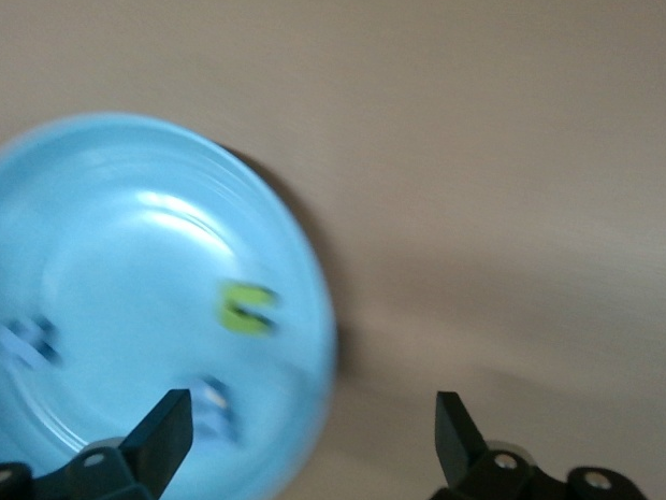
> Compute the depth of the point at (x=646, y=102) in camera coordinates. Use cm. Format: JSON
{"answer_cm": 17.8}
> Tell me if the blue plate at (x=122, y=210) is farther away than the point at (x=608, y=82). Format: JSON
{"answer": true}
> How far does the camera sit from the green letter at (x=242, y=323), in cm? Format: JSON
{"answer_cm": 19.8}
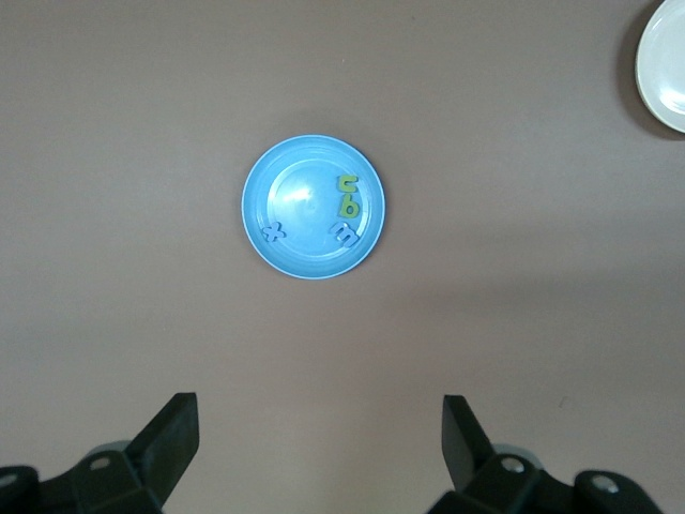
> Compute the depth of the blue plate at (x=305, y=181) in camera coordinates. Use cm. Format: JSON
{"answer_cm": 58.9}
> Tell me if the point at (x=520, y=25) is farther away than the point at (x=23, y=479). Format: JSON
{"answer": true}
> How far does the camera sit from the point at (x=364, y=275), in cm? Format: JSON
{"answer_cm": 61.1}
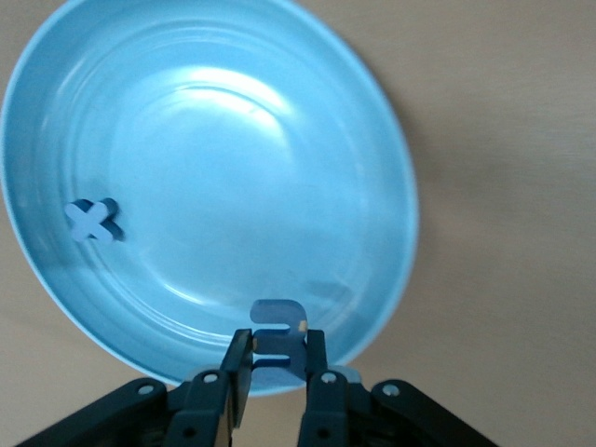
> Compute the depth of the blue plate at (x=372, y=140) in camera coordinates. Use cm. Format: JSON
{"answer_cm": 14.5}
> Tell me if the point at (x=21, y=289) is farther away than the point at (x=155, y=388). Format: JSON
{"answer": true}
> How far does the camera sit from the blue cross-shaped letter at (x=92, y=221), in cm? Format: JSON
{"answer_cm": 19.4}
